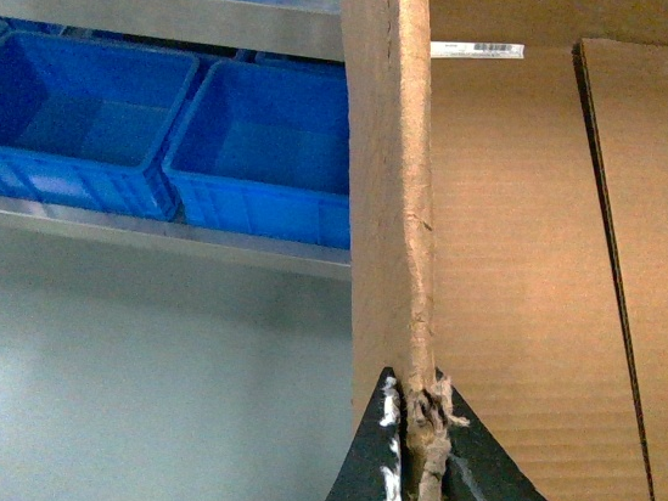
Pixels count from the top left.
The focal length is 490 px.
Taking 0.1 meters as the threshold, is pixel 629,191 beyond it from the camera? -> Yes.
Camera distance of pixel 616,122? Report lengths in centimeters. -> 29.7 centimeters.
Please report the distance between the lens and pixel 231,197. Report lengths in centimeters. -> It's 89.7 centimeters away.
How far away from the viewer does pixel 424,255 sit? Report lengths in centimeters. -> Somewhere near 8.0 centimeters.
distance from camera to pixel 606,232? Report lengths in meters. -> Estimated at 0.283 meters.
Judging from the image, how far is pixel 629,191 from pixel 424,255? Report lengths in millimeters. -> That's roughly 263 millimeters.
